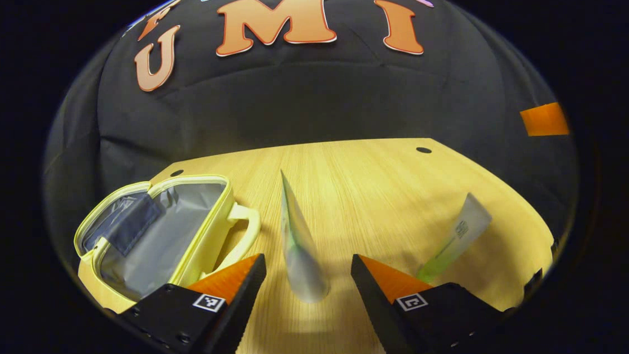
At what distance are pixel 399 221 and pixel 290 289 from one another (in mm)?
191

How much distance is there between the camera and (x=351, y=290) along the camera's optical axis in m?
0.156

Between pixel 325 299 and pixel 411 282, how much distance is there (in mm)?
109

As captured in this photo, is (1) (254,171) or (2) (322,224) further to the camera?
(1) (254,171)

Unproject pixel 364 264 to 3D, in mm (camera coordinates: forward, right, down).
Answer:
(121, 40, 77)

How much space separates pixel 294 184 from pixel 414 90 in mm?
594

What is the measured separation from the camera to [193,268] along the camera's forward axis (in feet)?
0.452

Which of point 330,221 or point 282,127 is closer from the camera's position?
point 330,221

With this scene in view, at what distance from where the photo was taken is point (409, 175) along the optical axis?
36.8cm

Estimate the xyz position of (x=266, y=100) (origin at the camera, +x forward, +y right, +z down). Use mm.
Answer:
(534, -158, -295)

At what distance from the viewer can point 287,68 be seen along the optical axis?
18.60 inches

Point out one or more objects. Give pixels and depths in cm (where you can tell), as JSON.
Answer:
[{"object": "bench", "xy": [375, 184], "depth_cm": 34.9}, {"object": "pale skin care tube", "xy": [300, 246]}, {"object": "small yellow-green suitcase", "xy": [205, 240], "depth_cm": 17.5}]

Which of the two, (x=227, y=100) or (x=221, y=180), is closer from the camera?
(x=221, y=180)

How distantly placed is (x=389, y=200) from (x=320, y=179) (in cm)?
15.8

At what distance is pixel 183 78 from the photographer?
0.425 m

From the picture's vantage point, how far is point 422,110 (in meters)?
0.568

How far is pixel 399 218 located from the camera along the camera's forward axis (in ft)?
0.833

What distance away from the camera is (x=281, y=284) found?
0.170 m
